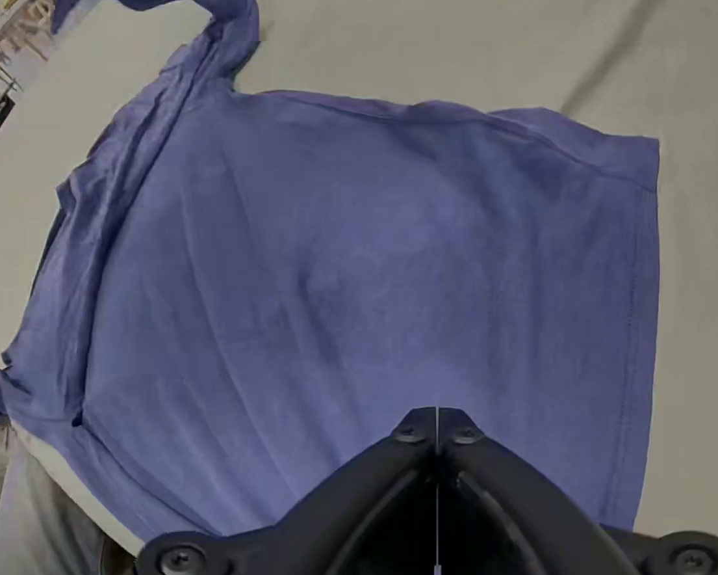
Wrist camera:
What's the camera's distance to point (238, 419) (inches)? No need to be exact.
Roughly 8 inches from the viewpoint.
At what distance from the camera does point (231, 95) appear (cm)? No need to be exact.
32 centimetres, roughly.
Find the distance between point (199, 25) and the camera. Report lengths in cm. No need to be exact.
Around 43 centimetres.
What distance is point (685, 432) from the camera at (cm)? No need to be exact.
Depth: 14 centimetres.
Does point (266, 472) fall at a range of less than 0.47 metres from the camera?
yes
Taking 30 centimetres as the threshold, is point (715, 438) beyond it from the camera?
no
